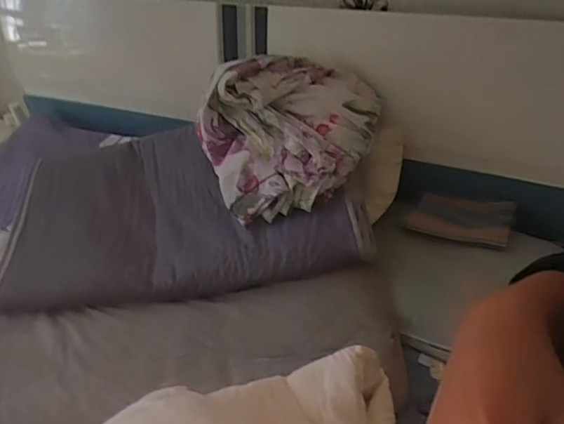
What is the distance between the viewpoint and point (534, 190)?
1243 millimetres

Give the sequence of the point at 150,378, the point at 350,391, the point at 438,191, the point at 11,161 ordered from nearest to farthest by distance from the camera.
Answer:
the point at 350,391
the point at 150,378
the point at 438,191
the point at 11,161

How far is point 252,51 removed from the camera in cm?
139.2

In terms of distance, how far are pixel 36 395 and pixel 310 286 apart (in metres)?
0.600

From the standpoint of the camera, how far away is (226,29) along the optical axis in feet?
4.591

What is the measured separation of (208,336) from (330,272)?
0.306 metres

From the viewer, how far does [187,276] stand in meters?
1.189

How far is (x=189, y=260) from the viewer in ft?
4.025

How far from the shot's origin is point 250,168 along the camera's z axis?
47.58 inches

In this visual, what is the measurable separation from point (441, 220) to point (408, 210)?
0.272 feet

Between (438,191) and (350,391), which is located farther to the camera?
(438,191)

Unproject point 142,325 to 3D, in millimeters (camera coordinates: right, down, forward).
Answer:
(-313, 255, 1154)

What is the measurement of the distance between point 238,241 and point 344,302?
0.297m

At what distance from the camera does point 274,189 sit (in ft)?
3.927

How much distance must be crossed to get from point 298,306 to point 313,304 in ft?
0.114

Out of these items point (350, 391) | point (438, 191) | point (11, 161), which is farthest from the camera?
point (11, 161)

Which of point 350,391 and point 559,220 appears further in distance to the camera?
point 559,220

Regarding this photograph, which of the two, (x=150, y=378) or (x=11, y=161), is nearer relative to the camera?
(x=150, y=378)

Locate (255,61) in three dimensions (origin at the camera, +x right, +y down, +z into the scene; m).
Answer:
(-0.063, -0.360, 1.226)

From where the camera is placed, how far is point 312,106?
4.010ft

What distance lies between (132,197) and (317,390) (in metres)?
0.739

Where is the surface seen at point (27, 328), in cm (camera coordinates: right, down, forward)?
(-58.3, 26.5, 117.2)

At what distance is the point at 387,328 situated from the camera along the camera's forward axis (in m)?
1.114
